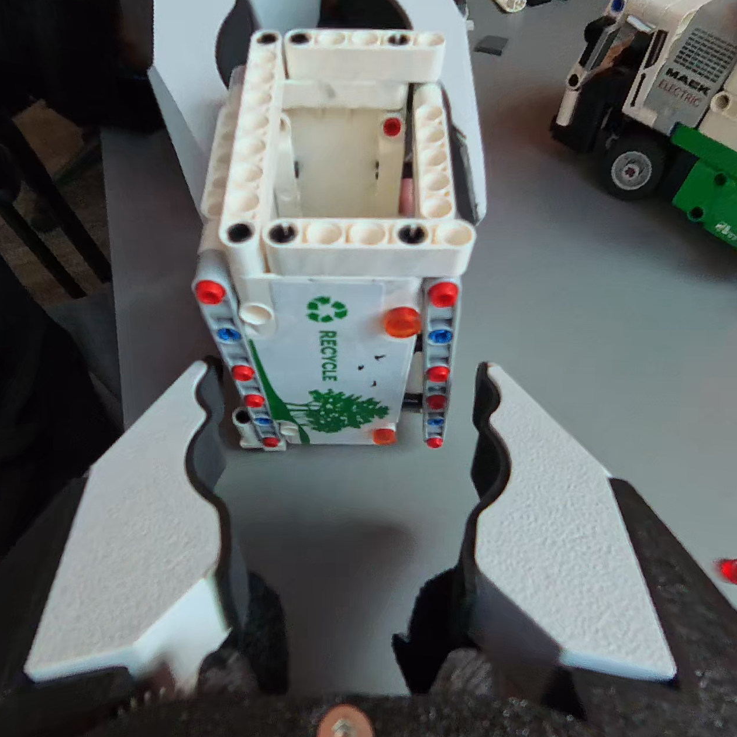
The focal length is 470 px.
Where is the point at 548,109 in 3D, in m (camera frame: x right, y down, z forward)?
(0.104, -0.148, 0.295)

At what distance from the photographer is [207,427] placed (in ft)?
0.331

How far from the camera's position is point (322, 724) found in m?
0.047

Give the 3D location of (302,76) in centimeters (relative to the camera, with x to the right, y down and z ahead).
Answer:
(-1.7, -7.2, 12.5)

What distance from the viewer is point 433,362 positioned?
125 millimetres

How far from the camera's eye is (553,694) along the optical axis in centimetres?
6.0

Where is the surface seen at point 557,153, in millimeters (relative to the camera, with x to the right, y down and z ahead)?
(101, -114, 272)

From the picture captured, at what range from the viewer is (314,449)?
177mm

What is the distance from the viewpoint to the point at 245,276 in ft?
0.324

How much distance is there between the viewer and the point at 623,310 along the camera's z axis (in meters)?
0.211

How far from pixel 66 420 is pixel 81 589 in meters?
0.269

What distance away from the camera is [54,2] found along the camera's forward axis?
9.99 inches

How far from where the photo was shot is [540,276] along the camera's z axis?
223 millimetres

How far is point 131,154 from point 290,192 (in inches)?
7.93
